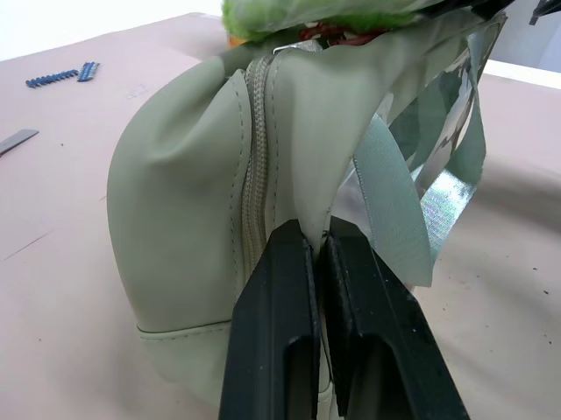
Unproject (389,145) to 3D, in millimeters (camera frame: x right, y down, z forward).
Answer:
(33, -20, 107)

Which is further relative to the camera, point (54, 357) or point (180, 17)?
point (180, 17)

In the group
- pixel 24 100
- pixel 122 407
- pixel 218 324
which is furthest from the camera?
pixel 24 100

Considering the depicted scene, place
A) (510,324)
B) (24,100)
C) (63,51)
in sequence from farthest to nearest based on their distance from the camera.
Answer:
(63,51) > (24,100) > (510,324)

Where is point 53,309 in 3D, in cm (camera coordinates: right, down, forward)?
(-13.3, 5.8, 19.6)

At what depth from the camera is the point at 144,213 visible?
0.336 ft

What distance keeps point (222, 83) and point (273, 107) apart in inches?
0.87

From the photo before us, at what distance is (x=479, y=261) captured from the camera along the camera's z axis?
9.44 inches

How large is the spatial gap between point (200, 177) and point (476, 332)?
18.6 centimetres

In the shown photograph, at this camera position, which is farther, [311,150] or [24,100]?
[24,100]

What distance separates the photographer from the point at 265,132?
0.098m

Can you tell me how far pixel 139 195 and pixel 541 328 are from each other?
23.1 cm

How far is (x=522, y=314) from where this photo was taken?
8.20 inches

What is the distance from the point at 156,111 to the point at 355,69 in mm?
59

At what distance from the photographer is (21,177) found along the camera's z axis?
0.925 ft

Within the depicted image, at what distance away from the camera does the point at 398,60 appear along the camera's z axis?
106 mm

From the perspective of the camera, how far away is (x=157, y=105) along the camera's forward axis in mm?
103

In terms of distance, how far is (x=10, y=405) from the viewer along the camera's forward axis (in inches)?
6.24

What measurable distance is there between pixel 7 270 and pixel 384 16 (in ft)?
0.825

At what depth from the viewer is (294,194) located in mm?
97

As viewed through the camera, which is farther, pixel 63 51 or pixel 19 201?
pixel 63 51

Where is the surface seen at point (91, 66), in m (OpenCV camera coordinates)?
(-0.261, -0.195, 0.464)
